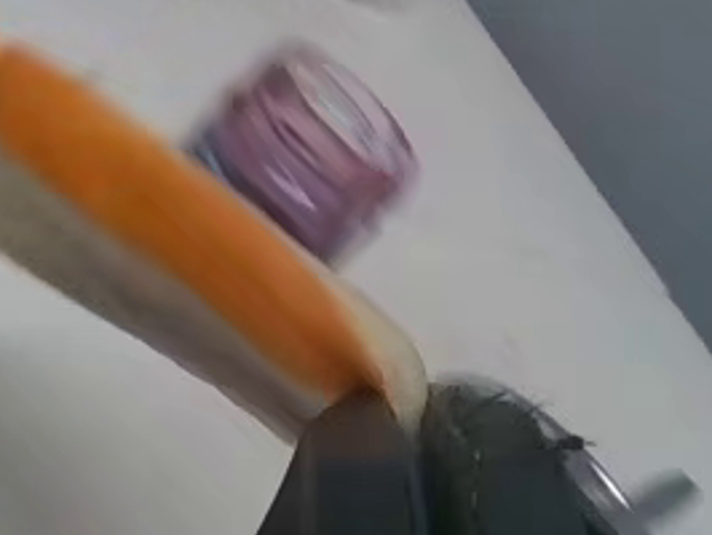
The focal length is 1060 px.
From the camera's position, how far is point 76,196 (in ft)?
0.32

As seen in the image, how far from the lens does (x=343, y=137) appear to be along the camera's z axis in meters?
0.29

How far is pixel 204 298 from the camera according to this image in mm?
94

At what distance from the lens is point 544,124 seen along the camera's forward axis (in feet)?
2.78

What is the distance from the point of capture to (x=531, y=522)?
71mm

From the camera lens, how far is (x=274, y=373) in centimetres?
9.3

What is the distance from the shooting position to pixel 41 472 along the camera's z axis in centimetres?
23.5

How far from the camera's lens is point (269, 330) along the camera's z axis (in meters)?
0.09
